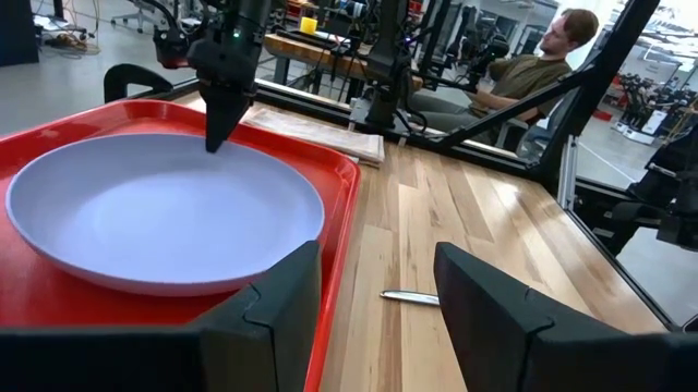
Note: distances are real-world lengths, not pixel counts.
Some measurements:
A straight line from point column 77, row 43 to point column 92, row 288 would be 406.9 centimeters long.
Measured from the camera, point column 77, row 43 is 322.7 centimeters away.
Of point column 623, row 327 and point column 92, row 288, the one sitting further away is point column 623, row 327.
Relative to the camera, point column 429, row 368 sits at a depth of 27.4 centimeters.
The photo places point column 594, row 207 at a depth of 76.0 centimeters.
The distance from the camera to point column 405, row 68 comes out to 67.3 centimeters.
